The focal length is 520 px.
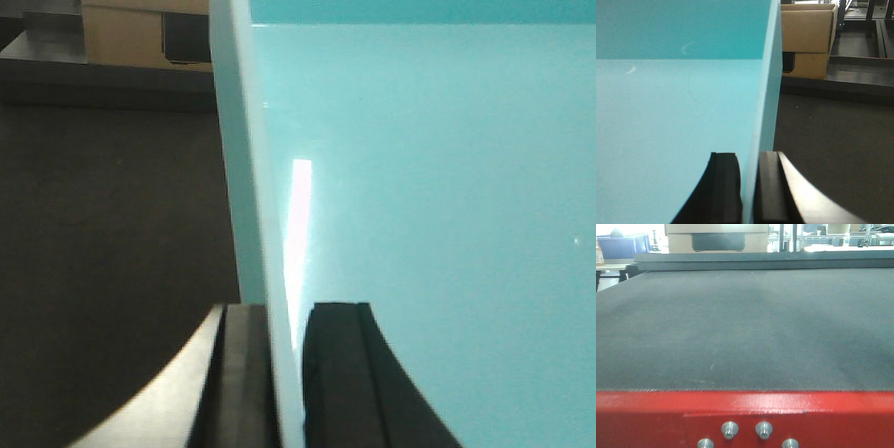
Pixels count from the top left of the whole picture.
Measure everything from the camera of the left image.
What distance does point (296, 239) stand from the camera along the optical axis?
0.670 ft

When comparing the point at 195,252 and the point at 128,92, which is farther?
the point at 128,92

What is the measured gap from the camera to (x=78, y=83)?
2.631 ft

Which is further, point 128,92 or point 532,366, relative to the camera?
point 128,92

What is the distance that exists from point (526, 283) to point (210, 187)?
1.944 ft

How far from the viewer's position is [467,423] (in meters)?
0.195

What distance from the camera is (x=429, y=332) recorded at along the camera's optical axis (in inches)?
7.93

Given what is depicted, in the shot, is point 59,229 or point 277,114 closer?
point 277,114

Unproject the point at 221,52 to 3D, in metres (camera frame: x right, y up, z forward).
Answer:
(-0.025, 0.056, 0.168)

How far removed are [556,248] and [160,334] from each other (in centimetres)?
44.5

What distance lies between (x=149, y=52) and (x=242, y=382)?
0.750m

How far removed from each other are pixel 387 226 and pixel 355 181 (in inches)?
0.90

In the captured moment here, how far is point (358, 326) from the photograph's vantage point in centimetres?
9.8

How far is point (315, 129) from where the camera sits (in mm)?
224

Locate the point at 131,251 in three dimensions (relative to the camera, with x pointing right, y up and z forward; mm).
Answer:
(-208, -34, 656)

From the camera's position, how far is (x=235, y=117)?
5.96 inches

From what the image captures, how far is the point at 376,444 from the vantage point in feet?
0.239
